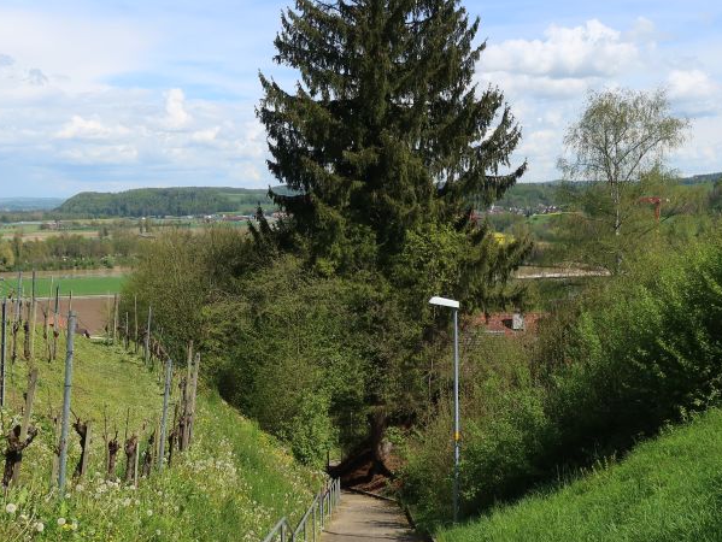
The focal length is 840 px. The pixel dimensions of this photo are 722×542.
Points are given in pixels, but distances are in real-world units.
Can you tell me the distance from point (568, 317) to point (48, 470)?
1904cm

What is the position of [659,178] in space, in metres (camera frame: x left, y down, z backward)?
(-11.87, -3.66, -33.58)

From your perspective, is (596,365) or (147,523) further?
(596,365)

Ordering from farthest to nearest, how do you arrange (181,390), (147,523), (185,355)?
(185,355), (181,390), (147,523)

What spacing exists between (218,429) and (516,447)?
797cm

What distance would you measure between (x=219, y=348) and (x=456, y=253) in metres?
9.46

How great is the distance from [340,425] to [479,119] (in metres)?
12.8

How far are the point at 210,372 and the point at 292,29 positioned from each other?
1300 centimetres

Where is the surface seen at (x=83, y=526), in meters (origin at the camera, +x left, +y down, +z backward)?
(2.51, 2.31, -7.60)

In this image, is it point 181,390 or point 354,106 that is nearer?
point 181,390

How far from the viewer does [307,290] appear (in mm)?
29488

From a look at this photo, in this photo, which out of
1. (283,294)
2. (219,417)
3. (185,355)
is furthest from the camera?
(185,355)

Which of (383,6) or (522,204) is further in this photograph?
(522,204)

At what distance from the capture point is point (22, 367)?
1974 cm

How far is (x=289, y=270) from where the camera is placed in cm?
2980

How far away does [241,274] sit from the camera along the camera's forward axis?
107ft

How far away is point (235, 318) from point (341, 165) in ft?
22.0

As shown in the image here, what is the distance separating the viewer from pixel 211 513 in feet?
35.5

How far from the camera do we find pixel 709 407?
12644 mm

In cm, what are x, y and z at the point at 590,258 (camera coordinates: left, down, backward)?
(-899, -50, -3319)

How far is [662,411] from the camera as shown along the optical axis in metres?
14.7

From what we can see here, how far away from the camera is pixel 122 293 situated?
4623 cm

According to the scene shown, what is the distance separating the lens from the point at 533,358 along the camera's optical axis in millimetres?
25582
